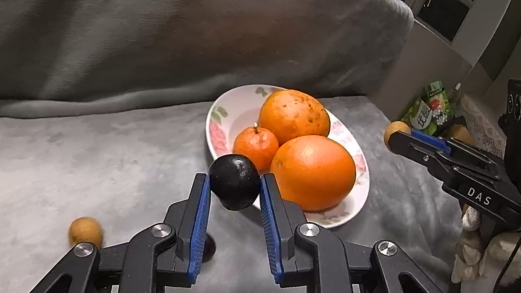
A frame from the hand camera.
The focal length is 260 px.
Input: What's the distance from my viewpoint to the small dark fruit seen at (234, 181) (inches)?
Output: 4.5 inches
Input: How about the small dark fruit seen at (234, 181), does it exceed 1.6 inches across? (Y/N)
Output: N
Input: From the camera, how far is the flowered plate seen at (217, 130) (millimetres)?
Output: 235 millimetres
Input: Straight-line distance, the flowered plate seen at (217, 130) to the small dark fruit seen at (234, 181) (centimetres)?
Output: 12.3 centimetres
